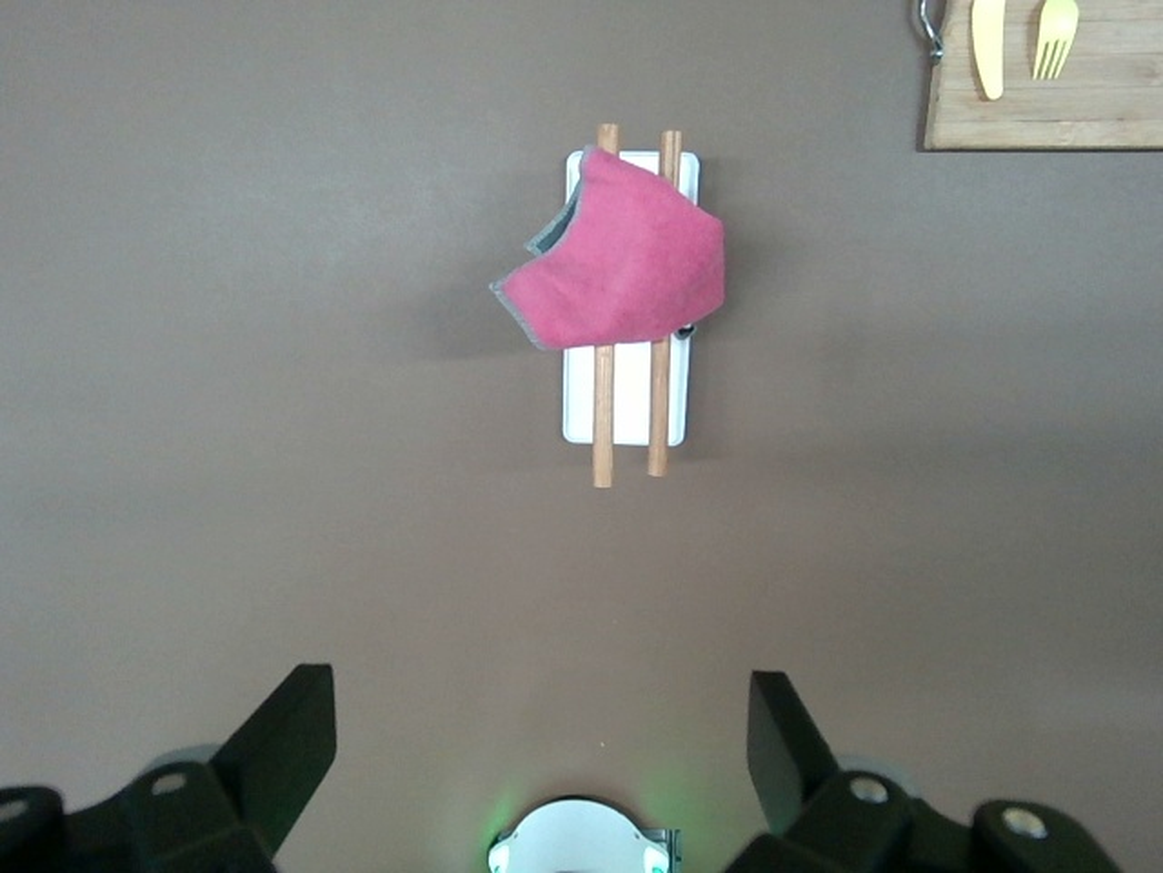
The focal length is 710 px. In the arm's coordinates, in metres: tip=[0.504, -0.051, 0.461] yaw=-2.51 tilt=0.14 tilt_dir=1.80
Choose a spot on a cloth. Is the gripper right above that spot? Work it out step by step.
Cloth: pixel (627, 264)
Where the gripper would land: (598, 428)
Gap right in the image ~ 0.021 m
Gap up in the image ~ 0.110 m
Image right, in the arm's axes = (cos(yaw), sin(yaw)) = (cos(-2.51), sin(-2.51)) = (-0.807, -0.590)
Image up, in the arm's axes = (-sin(yaw), cos(yaw)) = (0.590, -0.807)
Move = gap right * image right + gap up * image up = 0.021 * (-0.807, -0.590) + 0.110 * (0.590, -0.807) = (0.048, -0.101) m
Goal = tip + move = (0.504, -0.051) + (0.048, -0.101) = (0.552, -0.152) m
Length of the move = sqrt(0.048**2 + (-0.101)**2) = 0.112 m
Lined up (within 0.02 m)? 0.112 >= 0.02, so no
